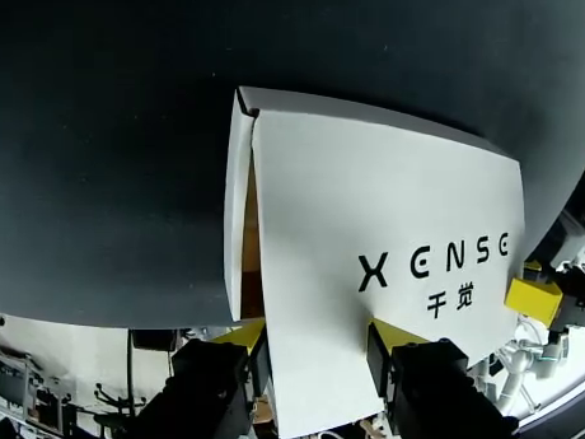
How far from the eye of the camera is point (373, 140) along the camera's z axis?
105 mm

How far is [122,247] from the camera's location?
6.17 inches

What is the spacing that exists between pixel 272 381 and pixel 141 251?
0.122 meters

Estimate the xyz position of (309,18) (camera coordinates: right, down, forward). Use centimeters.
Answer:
(0.5, -9.8, 10.4)

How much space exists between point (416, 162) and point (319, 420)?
14.2cm

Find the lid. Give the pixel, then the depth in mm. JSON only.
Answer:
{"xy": [382, 233], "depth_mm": 113}

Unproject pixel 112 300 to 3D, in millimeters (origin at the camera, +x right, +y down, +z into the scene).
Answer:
(-155, 67, 184)

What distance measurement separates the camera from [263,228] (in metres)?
0.097

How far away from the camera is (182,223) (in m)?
0.160

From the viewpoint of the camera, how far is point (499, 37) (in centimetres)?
12.0

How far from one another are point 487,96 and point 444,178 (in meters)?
0.110

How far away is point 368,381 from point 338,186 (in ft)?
0.324

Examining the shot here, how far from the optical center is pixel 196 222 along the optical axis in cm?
16.3

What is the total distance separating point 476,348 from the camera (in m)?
0.155

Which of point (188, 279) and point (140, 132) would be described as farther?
point (188, 279)

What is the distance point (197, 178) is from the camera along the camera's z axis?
0.145 metres

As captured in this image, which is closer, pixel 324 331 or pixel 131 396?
pixel 324 331

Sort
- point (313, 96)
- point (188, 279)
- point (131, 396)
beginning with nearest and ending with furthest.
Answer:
1. point (313, 96)
2. point (188, 279)
3. point (131, 396)
